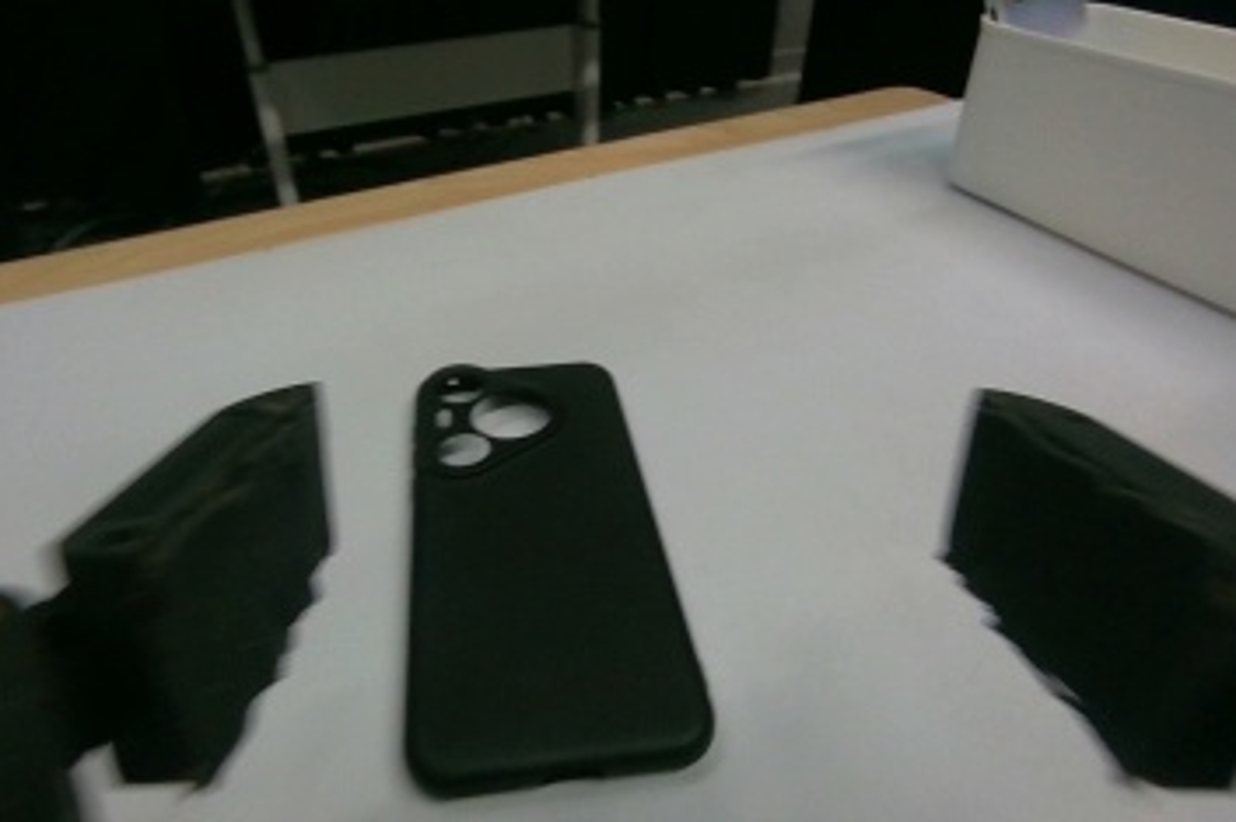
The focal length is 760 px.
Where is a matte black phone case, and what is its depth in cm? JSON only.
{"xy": [558, 694], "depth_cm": 19.4}
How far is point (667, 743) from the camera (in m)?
0.185
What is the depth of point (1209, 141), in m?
0.335
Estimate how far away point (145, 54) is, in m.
1.404
